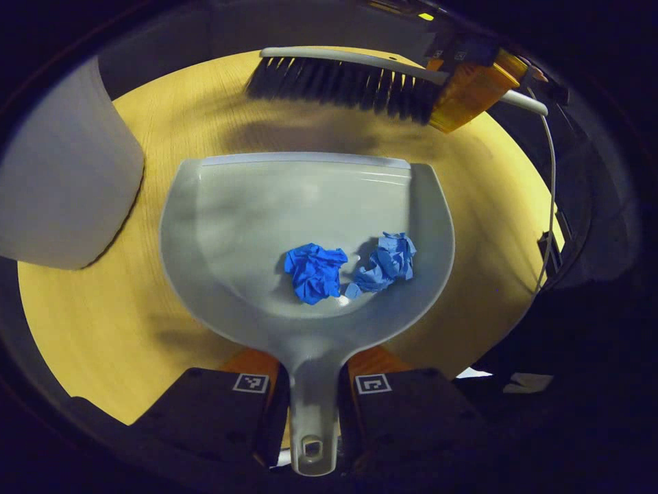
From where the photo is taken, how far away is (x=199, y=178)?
0.137 meters

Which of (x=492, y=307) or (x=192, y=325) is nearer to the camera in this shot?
(x=192, y=325)

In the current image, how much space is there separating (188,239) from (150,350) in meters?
0.123

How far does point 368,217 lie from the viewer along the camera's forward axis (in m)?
0.157

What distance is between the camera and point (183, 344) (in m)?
0.131

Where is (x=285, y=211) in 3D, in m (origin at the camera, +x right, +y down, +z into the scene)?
(-0.030, -0.028, 0.148)

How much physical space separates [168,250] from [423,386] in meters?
0.159

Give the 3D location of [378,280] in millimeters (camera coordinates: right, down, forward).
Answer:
(33, 26, 142)

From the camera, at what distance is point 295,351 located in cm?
10.4

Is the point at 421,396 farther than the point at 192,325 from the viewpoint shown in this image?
No

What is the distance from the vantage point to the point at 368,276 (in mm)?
144

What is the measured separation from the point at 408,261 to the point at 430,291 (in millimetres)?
28

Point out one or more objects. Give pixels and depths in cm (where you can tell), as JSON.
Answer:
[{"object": "pale ribbed garbage bin", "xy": [64, 178]}, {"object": "broom", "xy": [346, 79]}, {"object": "tabletop", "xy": [99, 322]}, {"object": "dustpan", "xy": [257, 206], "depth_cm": 14.5}]

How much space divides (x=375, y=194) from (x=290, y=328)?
4.77 inches

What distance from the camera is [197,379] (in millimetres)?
63

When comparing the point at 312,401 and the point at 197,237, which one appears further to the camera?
the point at 197,237

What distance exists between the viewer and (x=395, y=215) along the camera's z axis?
160mm

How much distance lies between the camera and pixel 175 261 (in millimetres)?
114
